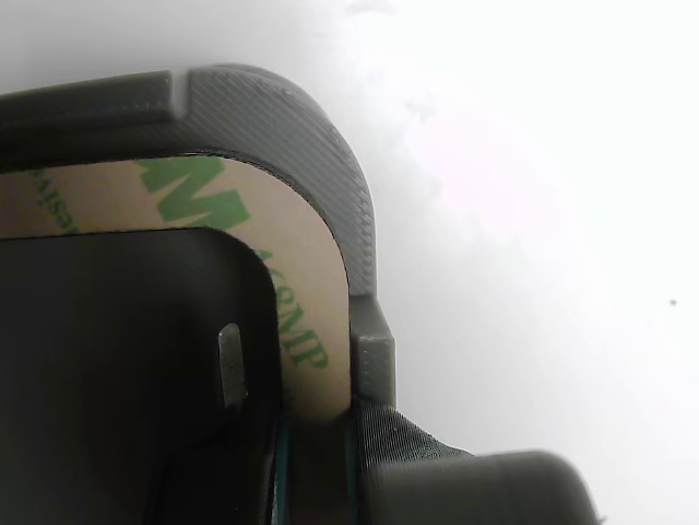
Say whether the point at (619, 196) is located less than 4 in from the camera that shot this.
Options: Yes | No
No
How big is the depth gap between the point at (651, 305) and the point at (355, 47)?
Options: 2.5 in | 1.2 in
1.2 in
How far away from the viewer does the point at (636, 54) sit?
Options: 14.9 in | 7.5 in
7.5 in
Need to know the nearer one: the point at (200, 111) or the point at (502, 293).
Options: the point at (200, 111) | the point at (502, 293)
the point at (200, 111)
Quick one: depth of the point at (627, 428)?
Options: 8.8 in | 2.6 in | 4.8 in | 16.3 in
8.8 in
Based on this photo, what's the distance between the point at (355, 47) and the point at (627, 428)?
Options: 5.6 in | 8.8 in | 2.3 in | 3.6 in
5.6 in
